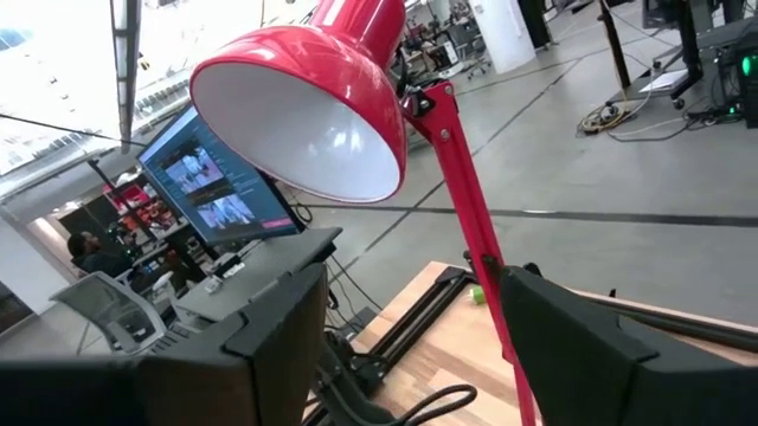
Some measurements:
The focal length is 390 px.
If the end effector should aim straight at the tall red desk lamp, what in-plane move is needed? left: 64 millimeters, up: 45 millimeters
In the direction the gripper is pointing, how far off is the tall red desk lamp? ~152 millimeters
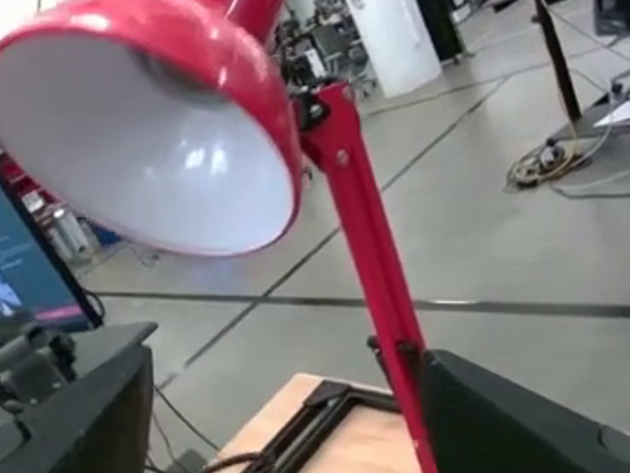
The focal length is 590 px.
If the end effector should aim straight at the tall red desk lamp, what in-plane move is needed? left: 48 millimeters, up: 30 millimeters
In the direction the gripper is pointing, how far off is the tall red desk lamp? ~161 millimeters
